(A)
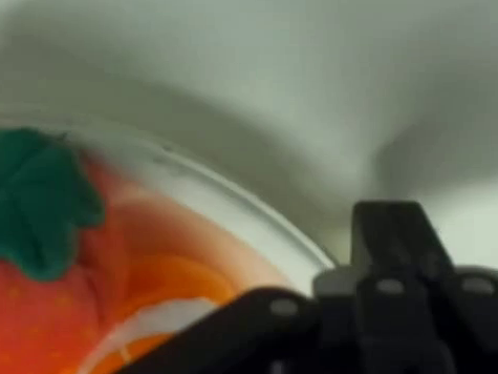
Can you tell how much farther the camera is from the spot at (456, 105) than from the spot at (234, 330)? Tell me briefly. About 50 millimetres.
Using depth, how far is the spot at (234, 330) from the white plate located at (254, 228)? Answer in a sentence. It's about 65 millimetres.
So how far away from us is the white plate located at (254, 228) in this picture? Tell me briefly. Depth: 179 millimetres.
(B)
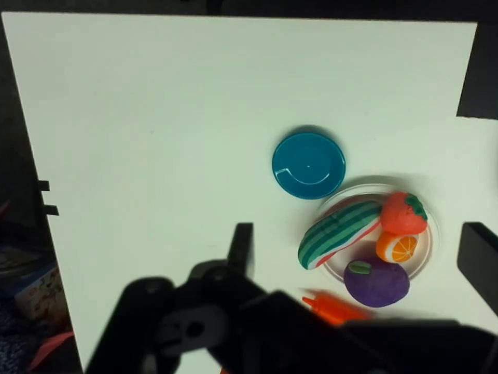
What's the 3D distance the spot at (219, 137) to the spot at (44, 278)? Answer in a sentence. My estimate is 804 millimetres.
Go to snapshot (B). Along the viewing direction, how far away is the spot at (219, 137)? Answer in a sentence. I'd say 535 millimetres.
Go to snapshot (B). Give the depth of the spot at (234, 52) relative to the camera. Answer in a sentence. It's roughly 487 millimetres from the lens.
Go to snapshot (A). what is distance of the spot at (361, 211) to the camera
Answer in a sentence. Its depth is about 165 millimetres.
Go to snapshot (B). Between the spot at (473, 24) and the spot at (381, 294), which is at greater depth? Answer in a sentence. I'd go with the spot at (381, 294).
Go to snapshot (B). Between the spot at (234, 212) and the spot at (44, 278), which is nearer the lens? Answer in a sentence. The spot at (234, 212) is in front.
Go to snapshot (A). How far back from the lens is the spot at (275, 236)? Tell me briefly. Depth: 179 millimetres.
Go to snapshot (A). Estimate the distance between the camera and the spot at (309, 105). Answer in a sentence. It's roughly 174 millimetres from the lens.
